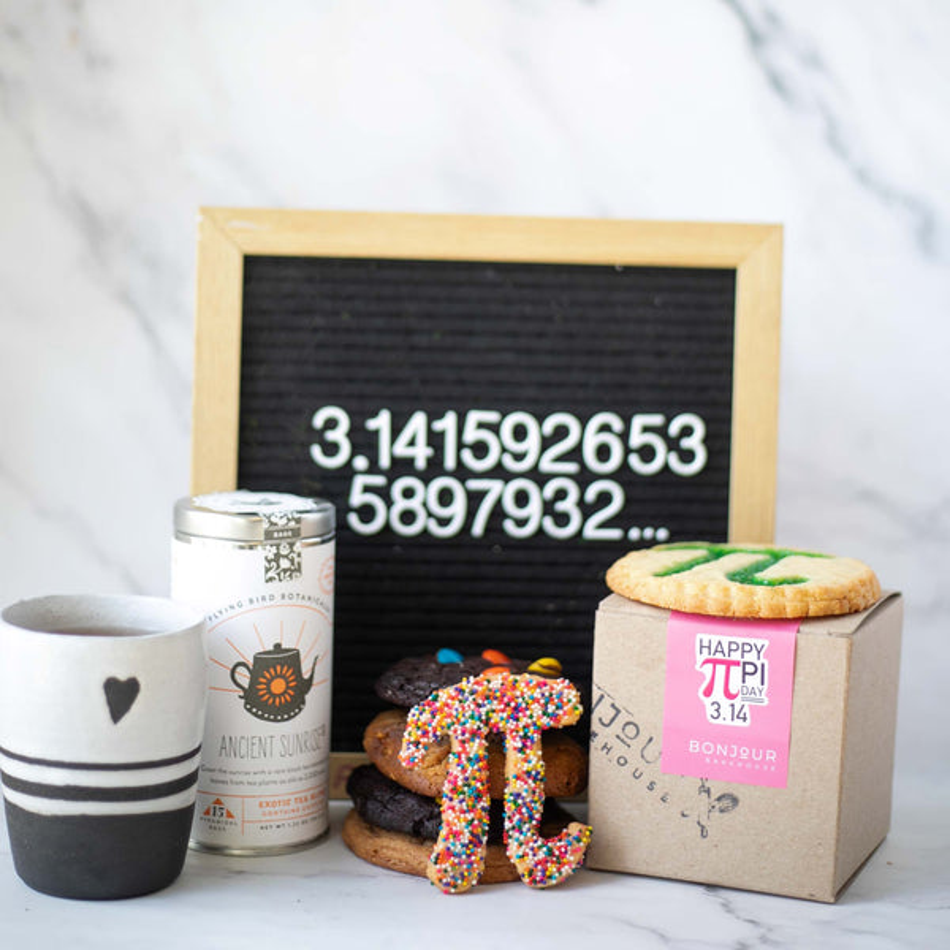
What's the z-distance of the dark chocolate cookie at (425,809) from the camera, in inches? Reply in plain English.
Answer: In this image, the depth of the dark chocolate cookie at (425,809) is roughly 32.1 inches.
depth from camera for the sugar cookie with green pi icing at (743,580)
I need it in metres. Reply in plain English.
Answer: In this image, the depth of the sugar cookie with green pi icing at (743,580) is roughly 0.804 metres.
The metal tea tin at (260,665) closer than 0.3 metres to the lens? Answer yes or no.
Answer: no
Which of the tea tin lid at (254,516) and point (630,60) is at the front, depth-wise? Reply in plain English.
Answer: Weighing the tea tin lid at (254,516) against point (630,60) for camera distance, the nearer is the tea tin lid at (254,516).
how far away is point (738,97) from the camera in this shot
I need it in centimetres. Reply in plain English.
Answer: Looking through the camera, point (738,97) is about 99.3 centimetres away.
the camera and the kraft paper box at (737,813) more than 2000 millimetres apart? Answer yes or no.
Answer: no
